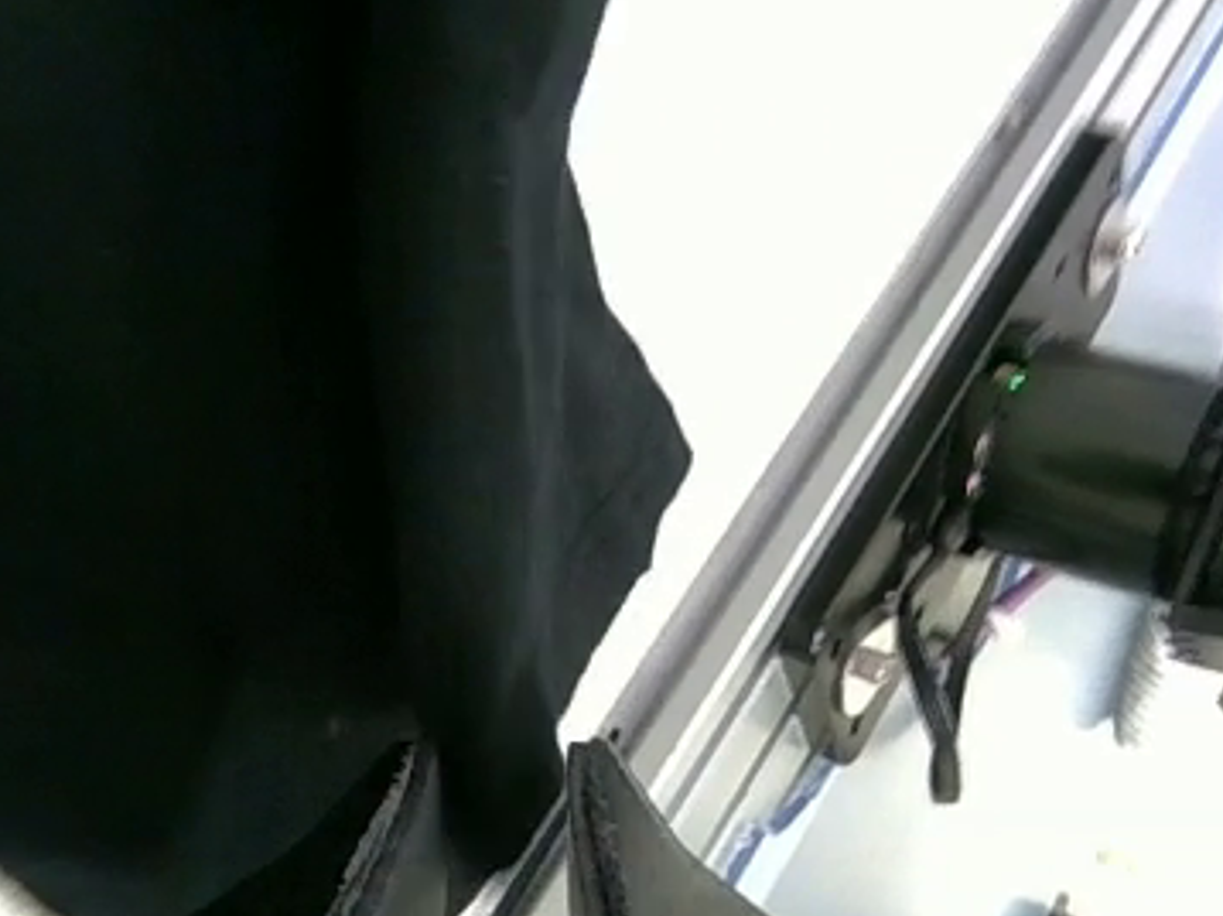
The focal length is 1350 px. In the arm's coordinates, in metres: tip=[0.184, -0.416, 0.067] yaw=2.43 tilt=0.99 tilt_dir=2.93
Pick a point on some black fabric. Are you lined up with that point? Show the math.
Black fabric: at (52, 350)
Going straight down, the gripper lands at: (250, 646)
Offset right in the picture ≈ -0.020 m
Offset up in the picture ≈ 0.043 m
Picture right, in the arm's axes = (cos(yaw), sin(yaw)) = (cos(2.43), sin(2.43)) = (-0.757, 0.653)
Picture up, in the arm's axes = (-sin(yaw), cos(yaw)) = (-0.653, -0.757)
Move = offset right * picture right + offset up * picture up = -0.020 * (-0.757, 0.653) + 0.043 * (-0.653, -0.757) = (-0.013, -0.046) m
New position = tip + move = (0.184, -0.416) + (-0.013, -0.046) = (0.171, -0.462) m
Length of the move = sqrt((-0.013)^2 + (-0.046)^2) = 0.048 m
Lined up (within 0.02 m)? 0.048 >= 0.02, so no
